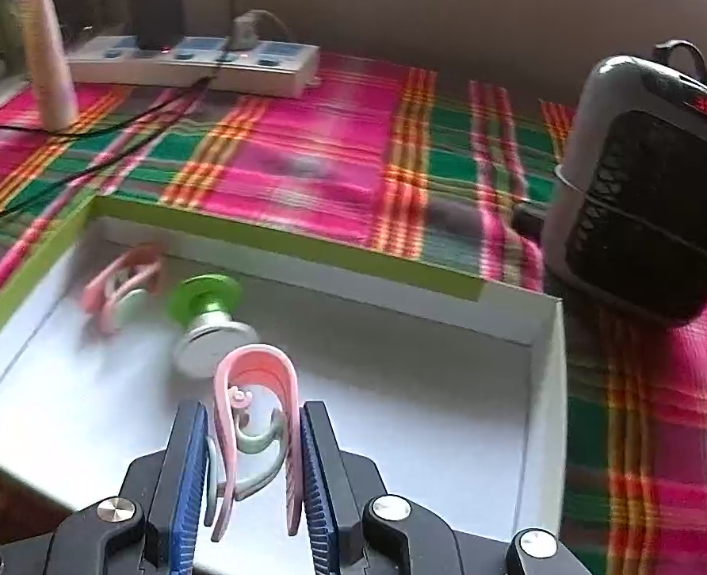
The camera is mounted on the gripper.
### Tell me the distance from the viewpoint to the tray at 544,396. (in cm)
19.6

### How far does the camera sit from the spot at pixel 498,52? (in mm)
495

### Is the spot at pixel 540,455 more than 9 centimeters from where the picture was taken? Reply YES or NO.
YES.

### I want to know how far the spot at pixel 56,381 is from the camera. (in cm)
18.8

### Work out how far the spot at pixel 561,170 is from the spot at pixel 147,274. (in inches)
8.6

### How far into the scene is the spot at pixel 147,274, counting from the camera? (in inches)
8.5

